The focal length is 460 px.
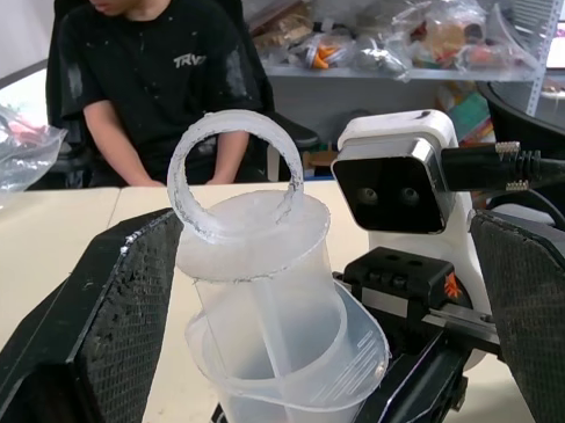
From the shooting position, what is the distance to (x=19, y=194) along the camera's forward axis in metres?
0.608

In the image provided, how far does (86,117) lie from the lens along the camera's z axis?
102.9 centimetres

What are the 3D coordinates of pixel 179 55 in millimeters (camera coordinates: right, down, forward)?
(-229, -347, 994)

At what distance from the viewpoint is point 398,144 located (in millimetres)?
177

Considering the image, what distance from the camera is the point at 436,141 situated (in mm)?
174

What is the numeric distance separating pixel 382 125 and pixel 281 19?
4.456ft

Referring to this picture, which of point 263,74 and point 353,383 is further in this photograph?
point 263,74

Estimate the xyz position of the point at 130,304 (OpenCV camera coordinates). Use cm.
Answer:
(-2.4, 1.5, 7.3)

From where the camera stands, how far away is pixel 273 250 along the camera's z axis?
0.356 feet

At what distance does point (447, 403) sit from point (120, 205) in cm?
51.8

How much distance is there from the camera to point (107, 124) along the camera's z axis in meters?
1.024

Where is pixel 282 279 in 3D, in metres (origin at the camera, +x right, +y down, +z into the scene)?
(0.000, 0.016, 0.110)

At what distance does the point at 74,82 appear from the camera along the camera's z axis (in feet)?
3.337

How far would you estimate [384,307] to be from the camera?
0.182 m

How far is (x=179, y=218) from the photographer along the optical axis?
111mm

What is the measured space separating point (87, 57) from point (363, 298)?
1009 mm

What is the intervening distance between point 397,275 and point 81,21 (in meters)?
1.039

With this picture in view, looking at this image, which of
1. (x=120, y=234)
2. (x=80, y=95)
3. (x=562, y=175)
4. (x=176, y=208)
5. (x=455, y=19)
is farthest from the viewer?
(x=455, y=19)

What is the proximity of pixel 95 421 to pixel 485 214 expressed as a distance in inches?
3.39

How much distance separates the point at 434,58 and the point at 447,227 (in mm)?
1381

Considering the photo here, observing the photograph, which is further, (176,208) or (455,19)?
(455,19)

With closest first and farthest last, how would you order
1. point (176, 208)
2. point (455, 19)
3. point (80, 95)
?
point (176, 208) < point (80, 95) < point (455, 19)

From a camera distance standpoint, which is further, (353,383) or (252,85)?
(252,85)
